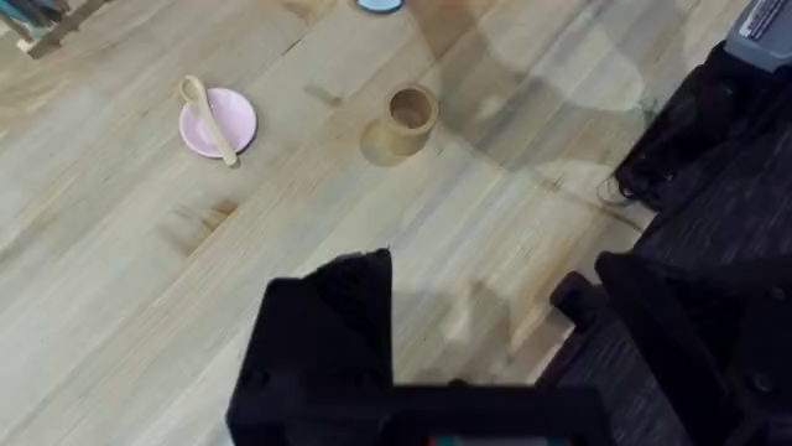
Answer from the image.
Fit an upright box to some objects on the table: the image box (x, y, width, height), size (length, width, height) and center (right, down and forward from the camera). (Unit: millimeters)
wooden cup: [375, 84, 64, 72]; [67, 56, 60]; [11, -107, 487] mm

